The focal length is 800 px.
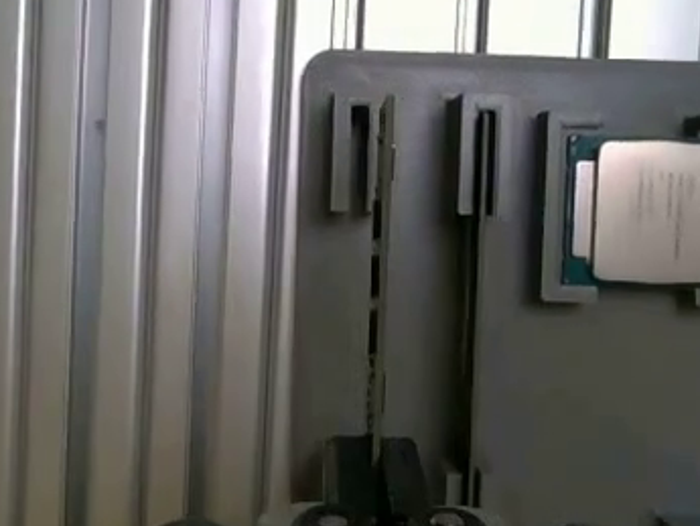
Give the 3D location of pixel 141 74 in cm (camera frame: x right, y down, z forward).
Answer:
(-6.6, -6.0, 24.8)

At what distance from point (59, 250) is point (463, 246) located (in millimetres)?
128

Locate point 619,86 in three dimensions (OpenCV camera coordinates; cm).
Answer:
(8.4, -5.5, 25.1)

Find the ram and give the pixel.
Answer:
(370, 281)

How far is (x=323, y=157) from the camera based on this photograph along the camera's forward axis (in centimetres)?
24.9

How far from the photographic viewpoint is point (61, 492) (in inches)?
10.01

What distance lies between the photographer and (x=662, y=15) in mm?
257

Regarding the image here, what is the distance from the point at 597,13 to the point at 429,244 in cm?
9.4

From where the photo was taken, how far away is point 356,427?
0.834ft

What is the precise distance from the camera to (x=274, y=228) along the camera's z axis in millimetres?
254

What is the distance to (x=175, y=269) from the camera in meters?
0.254

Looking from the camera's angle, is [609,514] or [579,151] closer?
[579,151]

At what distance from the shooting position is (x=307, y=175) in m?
0.250

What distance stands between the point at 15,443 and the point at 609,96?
0.219m

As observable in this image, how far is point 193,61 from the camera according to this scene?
0.818 ft

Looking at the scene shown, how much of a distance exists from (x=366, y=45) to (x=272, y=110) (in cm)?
3.6
